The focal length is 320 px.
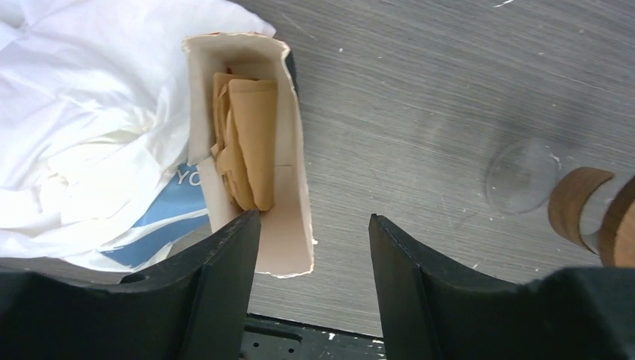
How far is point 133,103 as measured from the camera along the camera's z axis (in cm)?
22.9

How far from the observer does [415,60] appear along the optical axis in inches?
11.83

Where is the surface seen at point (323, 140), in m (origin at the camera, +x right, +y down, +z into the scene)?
(0.006, -0.040, 0.312)

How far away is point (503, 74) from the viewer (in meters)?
0.312

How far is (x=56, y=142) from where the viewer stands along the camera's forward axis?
21.2cm

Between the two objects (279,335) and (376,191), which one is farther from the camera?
(279,335)

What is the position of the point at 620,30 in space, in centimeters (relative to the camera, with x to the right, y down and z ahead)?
(29.4, -14.7, 31.2)

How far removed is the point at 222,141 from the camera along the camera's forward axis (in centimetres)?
19.7

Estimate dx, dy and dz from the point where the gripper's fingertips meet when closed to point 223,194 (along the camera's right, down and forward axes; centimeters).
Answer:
(-5.8, -1.0, 6.1)

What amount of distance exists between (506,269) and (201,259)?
0.388 m

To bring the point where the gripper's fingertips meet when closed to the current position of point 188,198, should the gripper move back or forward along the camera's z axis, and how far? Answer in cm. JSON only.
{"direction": "forward", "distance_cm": 11.5}

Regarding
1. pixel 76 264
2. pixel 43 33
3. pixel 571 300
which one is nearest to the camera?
pixel 571 300

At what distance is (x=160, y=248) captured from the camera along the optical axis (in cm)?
30.3

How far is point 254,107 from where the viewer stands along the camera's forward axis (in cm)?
22.3

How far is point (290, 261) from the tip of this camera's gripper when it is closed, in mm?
65

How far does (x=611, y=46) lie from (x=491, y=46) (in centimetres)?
12.5

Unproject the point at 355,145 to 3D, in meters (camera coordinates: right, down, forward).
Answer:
(0.037, -0.035, 0.317)

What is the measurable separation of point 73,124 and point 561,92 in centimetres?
42.7

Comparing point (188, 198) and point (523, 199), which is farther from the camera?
point (523, 199)

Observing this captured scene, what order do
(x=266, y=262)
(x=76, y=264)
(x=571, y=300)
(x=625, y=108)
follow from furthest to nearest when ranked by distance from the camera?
(x=625, y=108) > (x=76, y=264) > (x=266, y=262) > (x=571, y=300)

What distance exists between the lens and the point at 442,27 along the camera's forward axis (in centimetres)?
29.5

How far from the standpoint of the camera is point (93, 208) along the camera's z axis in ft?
0.800

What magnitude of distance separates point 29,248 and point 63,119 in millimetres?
124

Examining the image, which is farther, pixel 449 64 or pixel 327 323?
pixel 327 323

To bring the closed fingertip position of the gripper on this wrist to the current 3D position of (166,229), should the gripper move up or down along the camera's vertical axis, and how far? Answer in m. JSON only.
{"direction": "down", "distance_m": 0.024}

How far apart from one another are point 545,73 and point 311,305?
0.340 metres

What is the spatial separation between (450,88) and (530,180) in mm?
138
